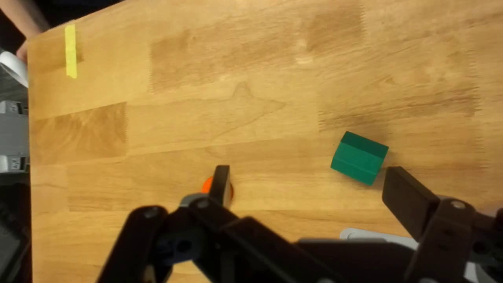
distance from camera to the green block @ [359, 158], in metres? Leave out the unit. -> 0.244
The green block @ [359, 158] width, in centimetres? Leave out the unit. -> 3.9
